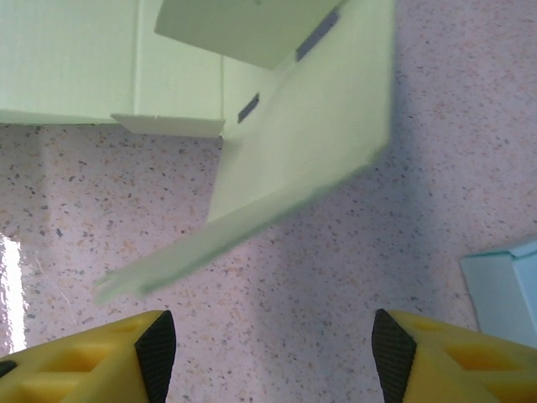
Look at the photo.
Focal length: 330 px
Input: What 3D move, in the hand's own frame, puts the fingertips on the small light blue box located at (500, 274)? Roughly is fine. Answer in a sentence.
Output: Using the gripper's own axes, the move from the fingertips to the small light blue box located at (500, 274) is 15 centimeters right, 7 centimeters down and 11 centimeters forward.
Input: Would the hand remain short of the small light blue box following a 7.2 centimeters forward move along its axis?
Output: Yep.
